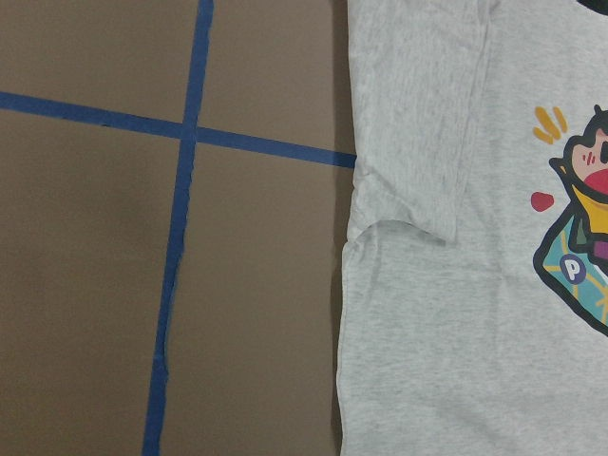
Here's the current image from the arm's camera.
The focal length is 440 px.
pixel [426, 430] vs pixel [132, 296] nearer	Pixel [132, 296].
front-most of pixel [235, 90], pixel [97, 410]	Pixel [97, 410].
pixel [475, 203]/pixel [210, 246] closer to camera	Pixel [210, 246].
